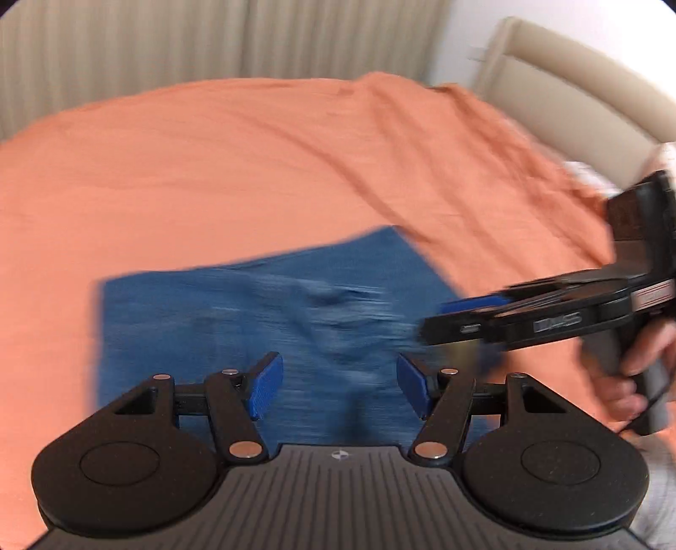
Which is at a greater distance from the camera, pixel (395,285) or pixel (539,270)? pixel (539,270)
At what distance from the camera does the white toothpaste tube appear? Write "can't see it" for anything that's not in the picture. can't see it
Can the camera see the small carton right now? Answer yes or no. no
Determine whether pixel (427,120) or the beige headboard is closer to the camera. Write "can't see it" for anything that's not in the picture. pixel (427,120)
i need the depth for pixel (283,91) 70.7 cm
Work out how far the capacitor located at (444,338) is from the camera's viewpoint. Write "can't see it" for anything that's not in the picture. can't see it
